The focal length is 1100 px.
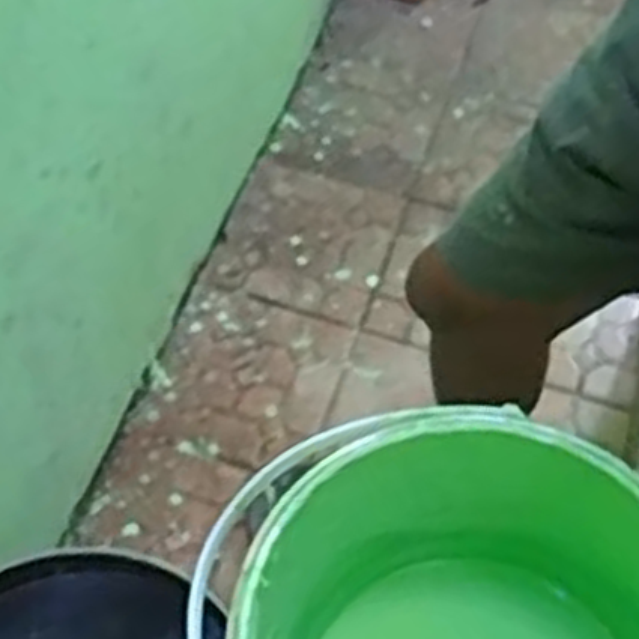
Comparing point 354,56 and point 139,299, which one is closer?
point 139,299

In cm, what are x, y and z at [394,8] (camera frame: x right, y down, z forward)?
(10.4, -43.2, 152.4)

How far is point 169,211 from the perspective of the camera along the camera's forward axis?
1136mm

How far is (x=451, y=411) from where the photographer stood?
45.8cm

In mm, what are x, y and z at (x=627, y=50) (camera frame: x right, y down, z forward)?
(162, -142, 581)

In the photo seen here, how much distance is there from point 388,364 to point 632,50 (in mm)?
690

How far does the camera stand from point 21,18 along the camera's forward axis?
0.737 metres

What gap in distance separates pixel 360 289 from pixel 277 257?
10.8cm

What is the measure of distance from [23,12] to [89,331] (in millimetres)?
342

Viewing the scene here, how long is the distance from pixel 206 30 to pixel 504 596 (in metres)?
0.701

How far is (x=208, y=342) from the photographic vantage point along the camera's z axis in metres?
1.260

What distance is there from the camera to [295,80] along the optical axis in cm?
143.6

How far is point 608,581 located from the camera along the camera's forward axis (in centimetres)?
59.7

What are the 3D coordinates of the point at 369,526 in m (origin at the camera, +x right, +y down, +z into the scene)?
(0.024, 0.101, 0.541)

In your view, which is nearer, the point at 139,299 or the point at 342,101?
the point at 139,299

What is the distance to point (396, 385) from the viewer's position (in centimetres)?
122.6

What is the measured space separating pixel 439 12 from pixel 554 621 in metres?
1.114

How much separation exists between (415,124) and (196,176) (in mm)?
362

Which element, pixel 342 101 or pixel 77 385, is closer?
pixel 77 385

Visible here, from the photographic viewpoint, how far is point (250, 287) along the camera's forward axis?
1297mm

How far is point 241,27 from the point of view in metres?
1.217
